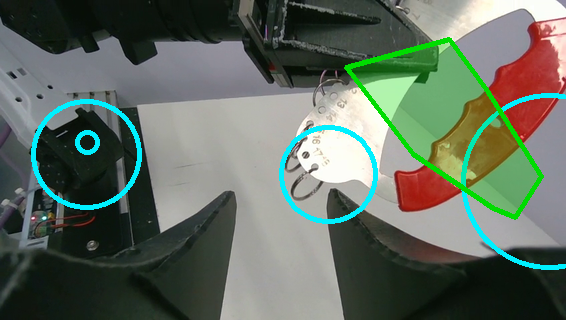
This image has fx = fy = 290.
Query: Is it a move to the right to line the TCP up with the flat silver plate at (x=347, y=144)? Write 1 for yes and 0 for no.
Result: 1
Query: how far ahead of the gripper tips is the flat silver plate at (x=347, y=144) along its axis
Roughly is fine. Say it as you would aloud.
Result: Twenty-two millimetres.
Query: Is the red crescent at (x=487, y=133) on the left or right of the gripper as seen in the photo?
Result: Right.
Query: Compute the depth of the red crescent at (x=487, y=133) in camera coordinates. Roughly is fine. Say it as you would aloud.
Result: One hundred thirty millimetres.
